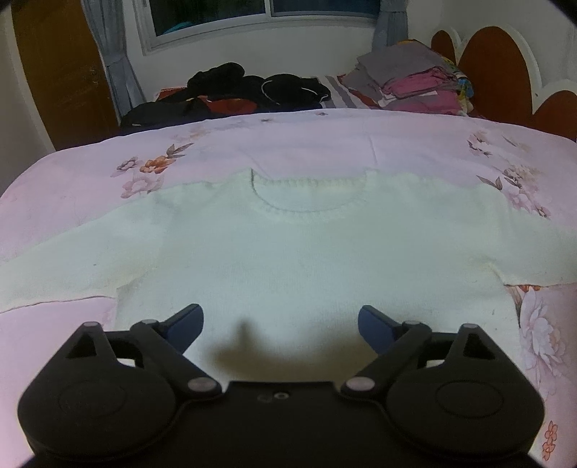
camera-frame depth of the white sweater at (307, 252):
25 centimeters
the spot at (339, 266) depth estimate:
23 centimeters
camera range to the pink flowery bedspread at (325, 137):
39 centimeters
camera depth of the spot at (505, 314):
18 centimeters
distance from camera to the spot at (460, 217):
26 centimeters
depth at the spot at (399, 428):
4 centimeters
